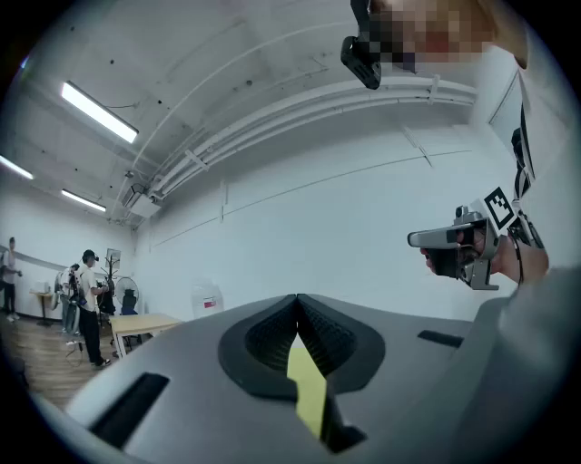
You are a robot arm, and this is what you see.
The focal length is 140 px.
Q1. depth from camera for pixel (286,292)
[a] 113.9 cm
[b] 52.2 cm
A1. a

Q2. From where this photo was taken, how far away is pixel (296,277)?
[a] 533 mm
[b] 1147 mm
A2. b

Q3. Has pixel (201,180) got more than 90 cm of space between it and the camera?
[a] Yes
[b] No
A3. a

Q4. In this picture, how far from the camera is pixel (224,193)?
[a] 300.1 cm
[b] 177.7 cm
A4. b

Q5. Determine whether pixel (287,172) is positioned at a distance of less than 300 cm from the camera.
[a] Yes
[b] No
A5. a

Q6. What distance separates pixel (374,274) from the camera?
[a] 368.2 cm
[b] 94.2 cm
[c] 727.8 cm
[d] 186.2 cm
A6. b

